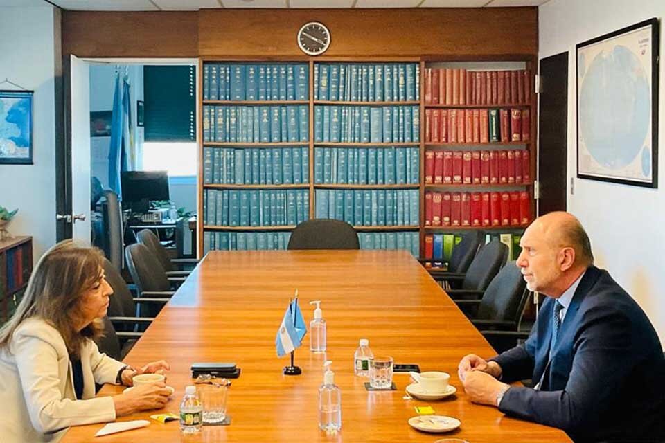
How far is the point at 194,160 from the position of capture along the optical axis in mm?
11336

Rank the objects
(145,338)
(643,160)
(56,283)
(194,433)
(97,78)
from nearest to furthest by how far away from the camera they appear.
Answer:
1. (194,433)
2. (56,283)
3. (145,338)
4. (643,160)
5. (97,78)

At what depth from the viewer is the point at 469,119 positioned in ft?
23.2

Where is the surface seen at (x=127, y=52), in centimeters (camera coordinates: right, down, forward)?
(-167, -138, 709)

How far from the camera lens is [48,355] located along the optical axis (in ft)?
8.12

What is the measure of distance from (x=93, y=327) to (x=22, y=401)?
1.15ft

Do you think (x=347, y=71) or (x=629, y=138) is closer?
(x=629, y=138)

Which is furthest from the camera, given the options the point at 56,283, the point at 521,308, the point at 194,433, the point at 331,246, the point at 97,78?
the point at 97,78

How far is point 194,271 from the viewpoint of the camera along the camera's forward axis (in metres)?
4.91

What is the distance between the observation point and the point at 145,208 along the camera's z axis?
32.9ft

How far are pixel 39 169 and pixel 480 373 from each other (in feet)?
17.6

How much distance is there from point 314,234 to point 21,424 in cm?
370

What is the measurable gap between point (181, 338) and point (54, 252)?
0.72m

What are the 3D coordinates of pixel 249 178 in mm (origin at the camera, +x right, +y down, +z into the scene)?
(-680, -350, 7117)

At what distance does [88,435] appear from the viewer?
221 centimetres

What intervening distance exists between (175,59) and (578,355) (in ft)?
17.9

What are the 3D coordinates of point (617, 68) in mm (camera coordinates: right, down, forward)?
(1757, -941, 5340)

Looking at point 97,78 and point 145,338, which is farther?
point 97,78

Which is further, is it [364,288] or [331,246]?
[331,246]

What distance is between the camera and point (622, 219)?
211 inches

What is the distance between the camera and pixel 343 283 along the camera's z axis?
14.8 ft

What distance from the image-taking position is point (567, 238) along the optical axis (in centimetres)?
261

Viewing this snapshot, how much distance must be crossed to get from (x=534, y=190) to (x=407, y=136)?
1.12 metres
